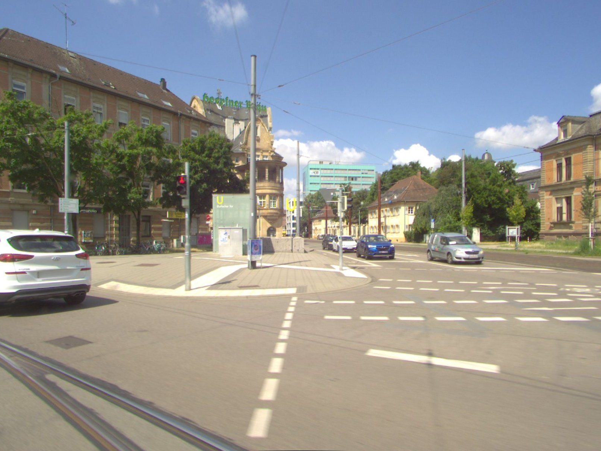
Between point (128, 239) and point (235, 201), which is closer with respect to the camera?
point (235, 201)

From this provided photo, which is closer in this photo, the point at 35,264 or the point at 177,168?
the point at 35,264

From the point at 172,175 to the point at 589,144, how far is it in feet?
136

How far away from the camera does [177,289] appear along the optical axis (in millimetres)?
10654

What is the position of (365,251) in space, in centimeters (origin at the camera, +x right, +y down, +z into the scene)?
(428, 163, 2424)

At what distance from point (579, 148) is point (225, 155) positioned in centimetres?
3644

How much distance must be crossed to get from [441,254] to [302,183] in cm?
2918

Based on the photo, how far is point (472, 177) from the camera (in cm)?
5363

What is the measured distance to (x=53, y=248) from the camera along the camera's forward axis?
8023mm

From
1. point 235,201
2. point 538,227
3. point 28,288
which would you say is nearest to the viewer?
point 28,288

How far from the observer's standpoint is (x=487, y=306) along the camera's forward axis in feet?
25.9

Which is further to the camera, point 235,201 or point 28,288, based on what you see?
point 235,201

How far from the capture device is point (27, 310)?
7.69 meters

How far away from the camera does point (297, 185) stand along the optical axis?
155 feet

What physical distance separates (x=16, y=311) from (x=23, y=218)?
3015cm

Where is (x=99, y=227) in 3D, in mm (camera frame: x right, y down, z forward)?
(-20260, 220, 37091)

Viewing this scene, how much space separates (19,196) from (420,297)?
34813 millimetres

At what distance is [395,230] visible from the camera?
70.8m

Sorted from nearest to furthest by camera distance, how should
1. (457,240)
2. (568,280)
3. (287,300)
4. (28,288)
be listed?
1. (28,288)
2. (287,300)
3. (568,280)
4. (457,240)

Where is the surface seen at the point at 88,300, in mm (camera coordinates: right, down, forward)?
(-4633, 1564, 7999)

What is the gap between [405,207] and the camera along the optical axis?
68.4 m

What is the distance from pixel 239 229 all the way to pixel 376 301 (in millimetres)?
17073

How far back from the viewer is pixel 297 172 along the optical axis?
155 ft
